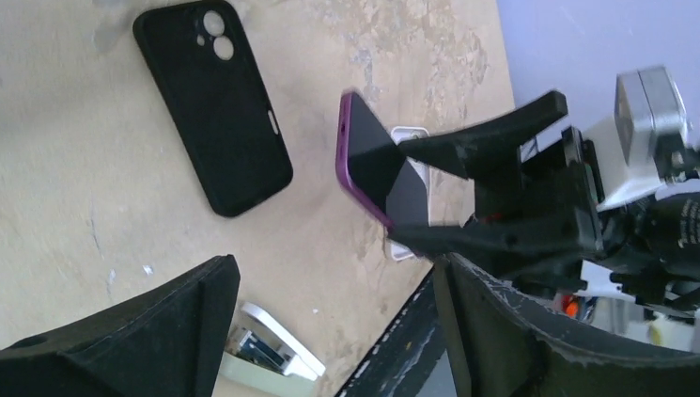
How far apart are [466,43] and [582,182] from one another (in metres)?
0.387

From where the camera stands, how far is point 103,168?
250mm

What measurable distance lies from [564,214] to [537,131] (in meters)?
0.074

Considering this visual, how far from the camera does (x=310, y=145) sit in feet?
1.213

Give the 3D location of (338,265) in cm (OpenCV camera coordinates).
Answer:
(-1.1, 6.7, 40.7)

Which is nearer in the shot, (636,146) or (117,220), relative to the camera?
(636,146)

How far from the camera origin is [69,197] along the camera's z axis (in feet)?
0.782

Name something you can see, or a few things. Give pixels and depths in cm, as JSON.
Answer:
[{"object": "held phone", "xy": [381, 166], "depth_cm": 26.9}]

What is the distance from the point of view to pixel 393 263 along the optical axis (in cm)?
47.2

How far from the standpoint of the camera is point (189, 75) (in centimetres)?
28.0

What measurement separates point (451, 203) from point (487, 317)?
0.476 meters

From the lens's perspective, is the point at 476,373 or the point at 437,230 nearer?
the point at 476,373

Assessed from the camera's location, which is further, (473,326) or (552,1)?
(552,1)

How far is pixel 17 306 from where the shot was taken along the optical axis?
225 millimetres

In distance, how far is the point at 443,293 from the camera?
0.142 m

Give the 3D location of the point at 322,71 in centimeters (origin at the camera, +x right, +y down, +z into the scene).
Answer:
(-2.5, -11.7, 37.4)

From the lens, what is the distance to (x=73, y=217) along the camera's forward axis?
241mm

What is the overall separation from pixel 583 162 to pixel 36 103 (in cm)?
32.1
